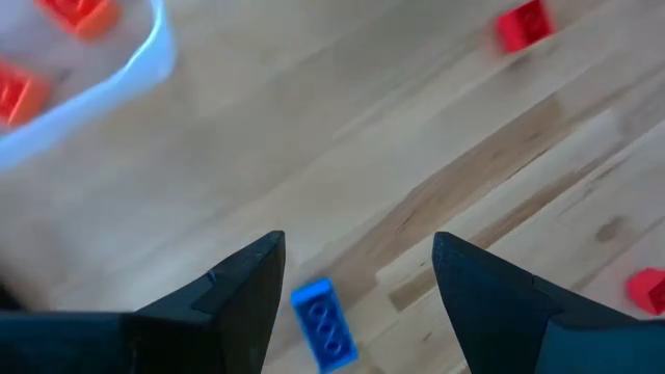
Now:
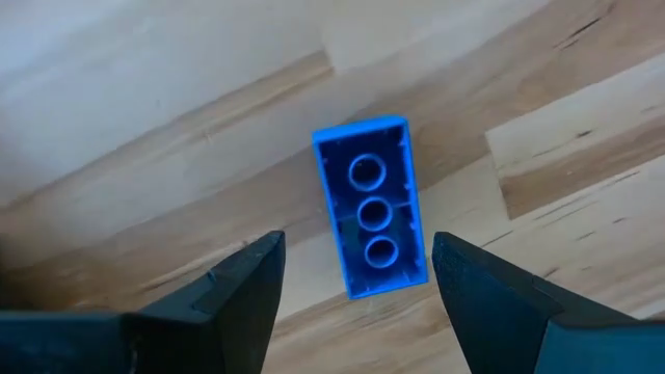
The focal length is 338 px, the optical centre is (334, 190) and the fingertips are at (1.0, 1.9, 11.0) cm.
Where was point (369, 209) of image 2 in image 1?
[322, 329]
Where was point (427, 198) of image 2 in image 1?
[349, 315]
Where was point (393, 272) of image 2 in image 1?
[340, 357]
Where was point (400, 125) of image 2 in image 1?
[328, 289]
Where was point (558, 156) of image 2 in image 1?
[413, 277]
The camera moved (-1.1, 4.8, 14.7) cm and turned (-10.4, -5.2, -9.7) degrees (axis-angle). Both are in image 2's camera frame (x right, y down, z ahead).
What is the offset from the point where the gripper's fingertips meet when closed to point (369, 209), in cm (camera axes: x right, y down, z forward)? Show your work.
Same point in image 1: (322, 329)
Lens distortion: small
Corrected for the turn = (322, 329) rotated by (10.4, 5.2, 9.7) degrees = (335, 260)
Disparity in y = 260 - 209 = 51 px
Pixels from centre = 260 - 190 = 70 px
Depth = (focal length * move down - pixels from centre * move ahead) / disparity = (338 * 4.8 - 70 * 14.7) / 51 = (1622.4 - 1029) / 51 = 593.4 / 51 = 11.6 cm
Right of the camera = (x - centre x) * depth / focal length = (369 - 334) * 11.6 / 338 = 1.2 cm
Down from the camera = (y - centre y) * depth / focal length = (209 - 190) * 11.6 / 338 = 0.7 cm
From the fingertips = (right, down, depth) - fingertips = (1.2, 0.7, 11.6) - (1.0, 1.9, 11.0) = (0.2, -1.2, 0.6) cm
Is that point where the fingertips would close? maybe
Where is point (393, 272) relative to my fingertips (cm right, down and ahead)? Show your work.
Same point in image 1: (340, 357)
Lens distortion: small
Corrected for the turn = (340, 357) rotated by (10.4, 5.2, 9.7) degrees = (348, 288)
Disparity in x = 348 - 393 = -45 px
Pixels from centre = 348 - 334 = 14 px
Depth = (focal length * move right - pixels from centre * move ahead) / disparity = (338 * (-1.1) - 14 * 14.7) / (-45) = (-371.8 - 205.8) / (-45) = -577.6 / (-45) = 12.8 cm
Right of the camera = (x - centre x) * depth / focal length = (393 - 334) * 12.8 / 338 = 2.2 cm
Down from the camera = (y - centre y) * depth / focal length = (272 - 190) * 12.8 / 338 = 3.1 cm
From the fingertips = (right, down, depth) - fingertips = (2.2, 3.1, 12.8) - (1.0, 1.9, 11.0) = (1.2, 1.2, 1.8) cm
Is that point where the fingertips would close? maybe
